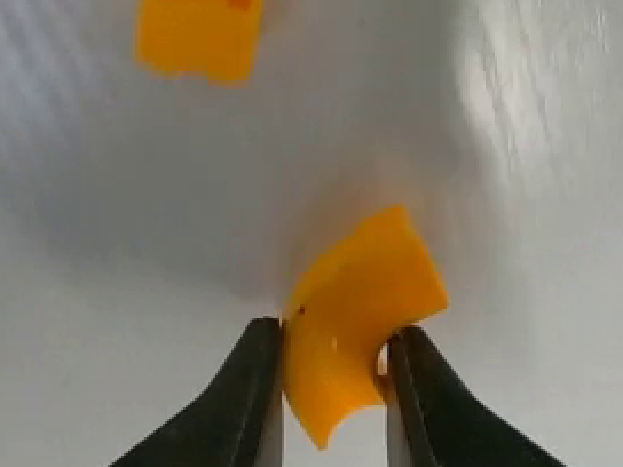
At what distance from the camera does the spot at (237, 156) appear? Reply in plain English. The spot at (237, 156) lies at roughly 14.6 centimeters from the camera.
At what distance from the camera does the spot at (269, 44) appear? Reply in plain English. The spot at (269, 44) lies at roughly 13.5 centimeters from the camera.
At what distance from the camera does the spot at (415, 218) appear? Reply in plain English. The spot at (415, 218) lies at roughly 15.1 centimeters from the camera.
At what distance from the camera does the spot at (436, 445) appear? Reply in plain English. The spot at (436, 445) lies at roughly 9.3 centimeters from the camera.
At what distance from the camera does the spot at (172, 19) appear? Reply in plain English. The spot at (172, 19) lies at roughly 11.9 centimeters from the camera.
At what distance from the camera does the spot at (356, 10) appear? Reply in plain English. The spot at (356, 10) lies at roughly 13.2 centimeters from the camera.
